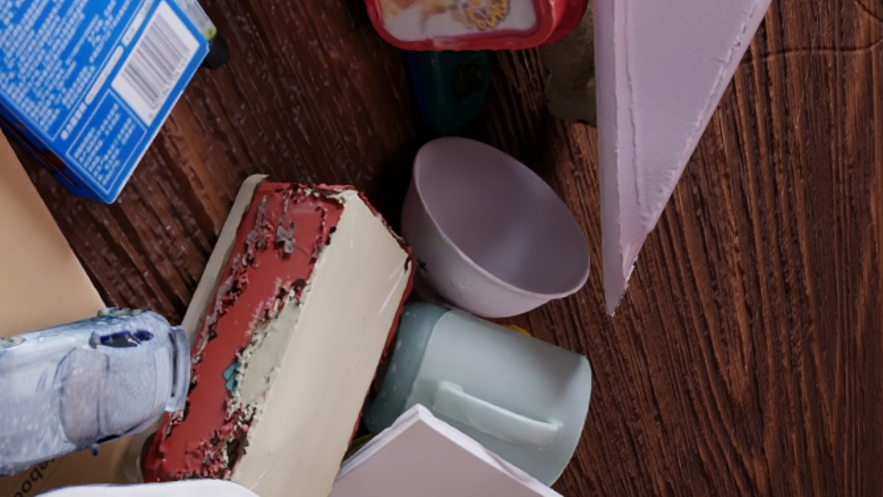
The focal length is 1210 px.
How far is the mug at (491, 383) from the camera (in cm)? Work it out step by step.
Edge pixels: (387, 363), (585, 422)
Physical size ≈ 11.1 cm
Apparent size = √((585 − 387)² + (422 − 363)²) = 207 px
Distance from the camera = focal length × physical size ÷ apparent size = 1210 × 11.1 ÷ 207 = 64.9 cm
